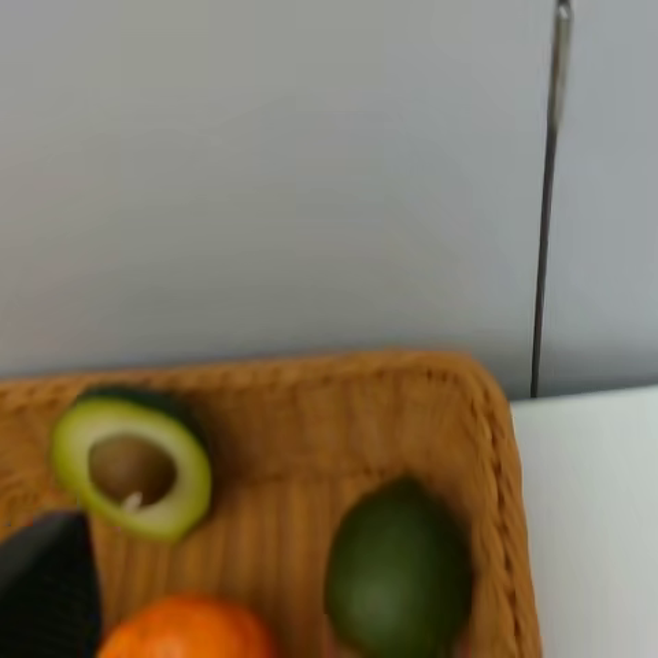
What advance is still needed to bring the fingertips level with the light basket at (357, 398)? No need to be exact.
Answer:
10 inches
